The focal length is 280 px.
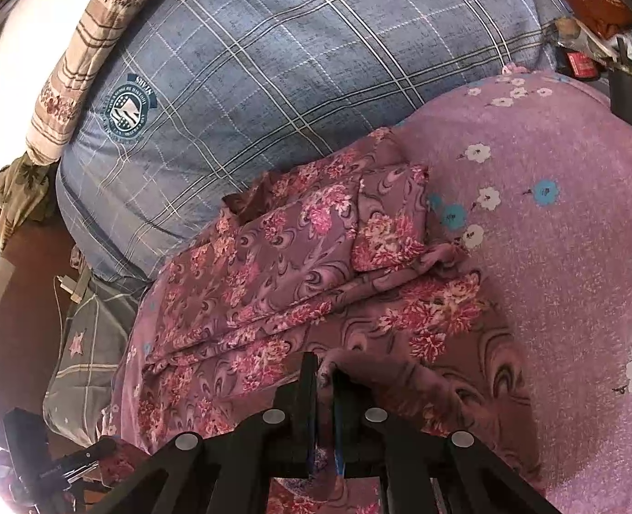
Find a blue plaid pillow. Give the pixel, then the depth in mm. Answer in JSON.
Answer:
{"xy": [245, 86], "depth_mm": 328}

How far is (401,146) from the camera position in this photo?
254mm

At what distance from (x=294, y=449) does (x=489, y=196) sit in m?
0.185

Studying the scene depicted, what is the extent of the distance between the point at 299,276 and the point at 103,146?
1.714 ft

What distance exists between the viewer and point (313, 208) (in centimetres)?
23.9

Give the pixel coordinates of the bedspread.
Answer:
[565, 247]

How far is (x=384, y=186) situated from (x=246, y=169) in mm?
272

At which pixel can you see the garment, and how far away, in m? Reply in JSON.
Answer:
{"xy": [290, 265], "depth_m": 0.238}

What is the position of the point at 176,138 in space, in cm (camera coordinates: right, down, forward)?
(-22.3, -19.7, 38.9)

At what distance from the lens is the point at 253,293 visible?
0.252m

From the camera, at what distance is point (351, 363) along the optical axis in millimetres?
93

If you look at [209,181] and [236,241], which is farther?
[209,181]

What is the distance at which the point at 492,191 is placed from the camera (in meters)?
0.164

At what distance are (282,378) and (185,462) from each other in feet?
0.478

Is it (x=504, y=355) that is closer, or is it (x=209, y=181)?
(x=504, y=355)

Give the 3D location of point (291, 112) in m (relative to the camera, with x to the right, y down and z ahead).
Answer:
(-0.032, -0.193, 0.341)

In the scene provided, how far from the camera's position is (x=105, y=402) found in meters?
0.422

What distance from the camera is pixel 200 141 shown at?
0.388 m

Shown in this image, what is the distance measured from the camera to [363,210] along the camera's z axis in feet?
0.661

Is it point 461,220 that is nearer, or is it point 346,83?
point 461,220
